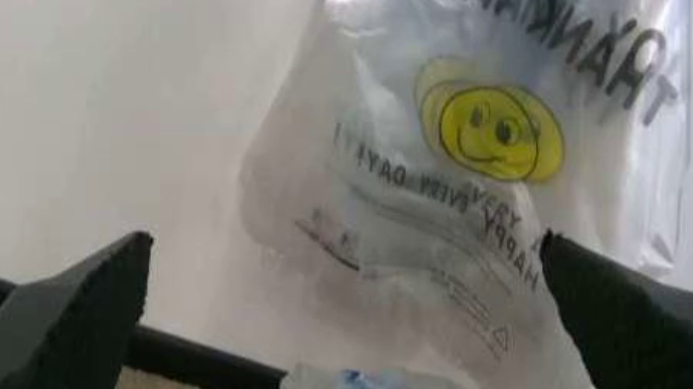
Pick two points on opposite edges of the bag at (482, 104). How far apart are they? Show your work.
Real size ≈ 30.3 cm
Edges: (308, 33), (681, 185)
Size in pixels = √((681 − 308)² + (185 − 33)²) = 403 px
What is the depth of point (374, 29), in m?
0.39
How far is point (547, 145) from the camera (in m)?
0.43
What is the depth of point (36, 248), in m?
0.50
